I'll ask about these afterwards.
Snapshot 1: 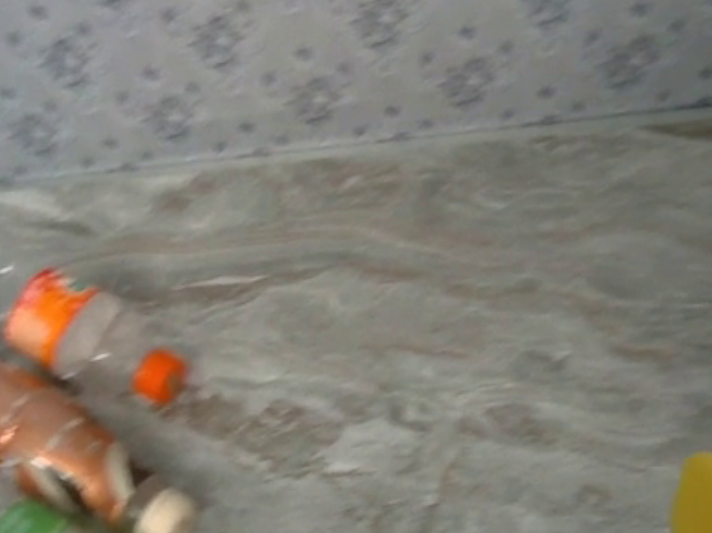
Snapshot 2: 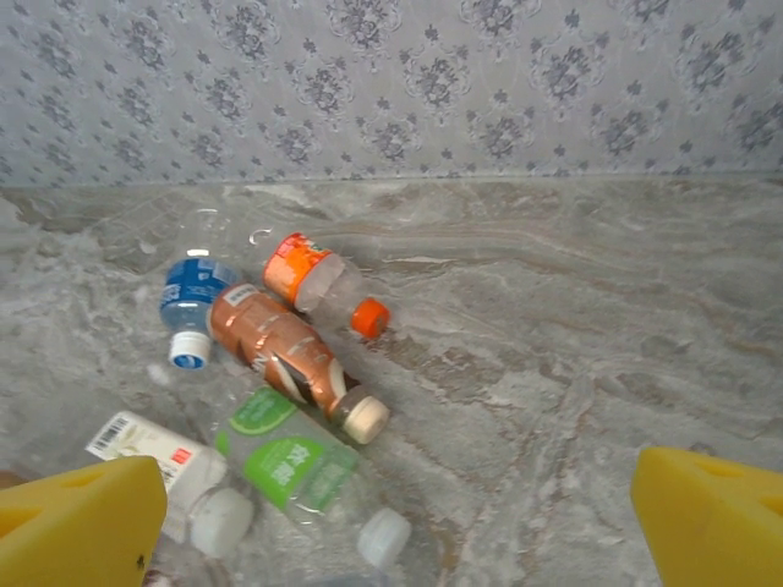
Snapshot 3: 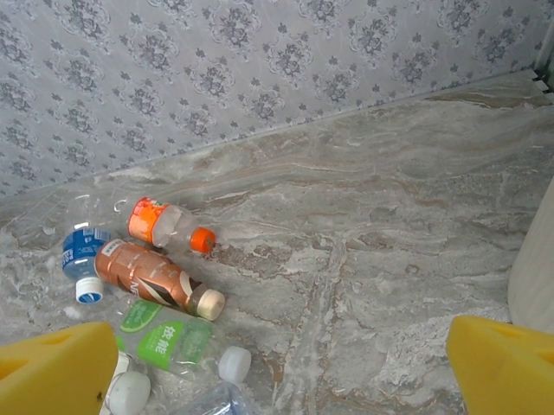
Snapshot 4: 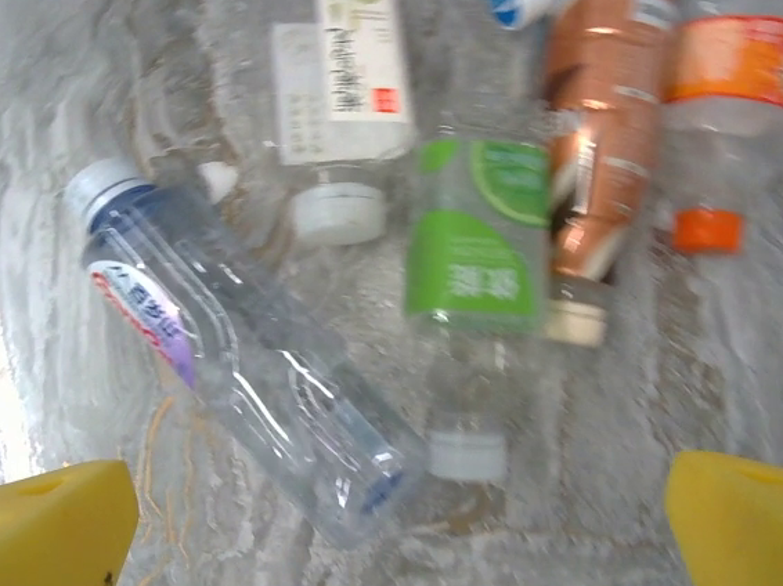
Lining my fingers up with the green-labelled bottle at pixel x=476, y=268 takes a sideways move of thirty-one millimetres right.
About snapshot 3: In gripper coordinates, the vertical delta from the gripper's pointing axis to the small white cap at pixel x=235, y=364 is one hundred ninety-three millimetres down.
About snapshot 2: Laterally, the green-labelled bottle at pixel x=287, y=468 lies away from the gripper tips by sixty-six millimetres left.
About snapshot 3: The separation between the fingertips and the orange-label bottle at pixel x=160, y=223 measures three hundred seventy-four millimetres.
